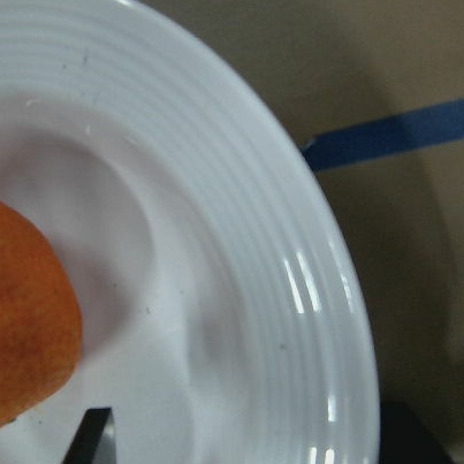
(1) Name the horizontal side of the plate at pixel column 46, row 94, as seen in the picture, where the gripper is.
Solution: Right.
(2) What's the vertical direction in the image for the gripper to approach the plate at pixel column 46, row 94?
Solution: Up.
